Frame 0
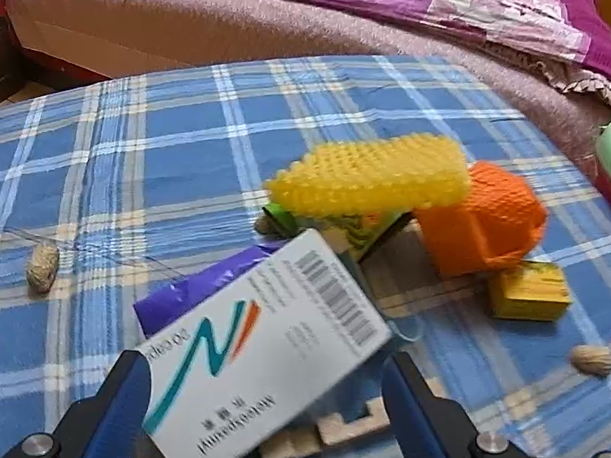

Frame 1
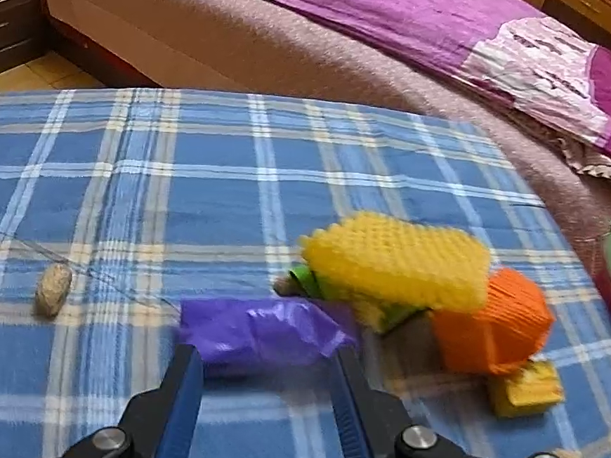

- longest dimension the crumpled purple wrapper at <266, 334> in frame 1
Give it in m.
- Looks like 0.071 m.
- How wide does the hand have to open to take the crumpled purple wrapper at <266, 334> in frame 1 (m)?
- Best guess: 0.031 m.
